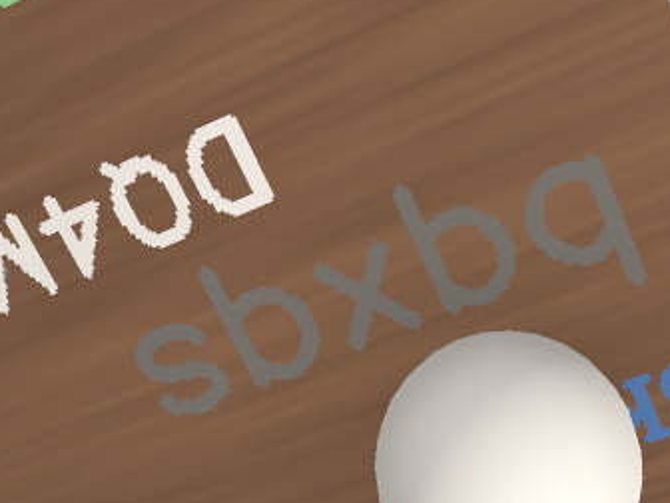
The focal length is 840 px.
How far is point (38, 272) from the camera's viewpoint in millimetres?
166

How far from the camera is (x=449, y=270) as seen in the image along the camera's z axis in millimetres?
150

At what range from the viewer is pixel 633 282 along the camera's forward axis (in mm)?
144

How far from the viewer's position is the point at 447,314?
153 mm

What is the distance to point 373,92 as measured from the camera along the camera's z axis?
0.469 ft

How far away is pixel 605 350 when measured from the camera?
14.9 cm

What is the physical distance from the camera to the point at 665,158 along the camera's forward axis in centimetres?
13.6
